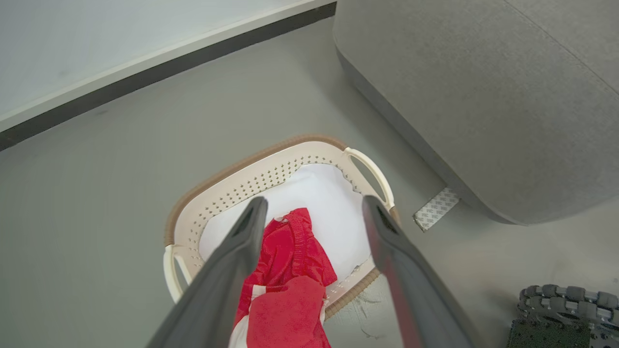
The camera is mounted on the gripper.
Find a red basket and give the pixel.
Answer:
Not in this picture.
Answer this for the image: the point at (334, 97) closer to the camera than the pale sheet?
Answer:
No.
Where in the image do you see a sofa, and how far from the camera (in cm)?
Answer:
(484, 96), 32.2 centimeters
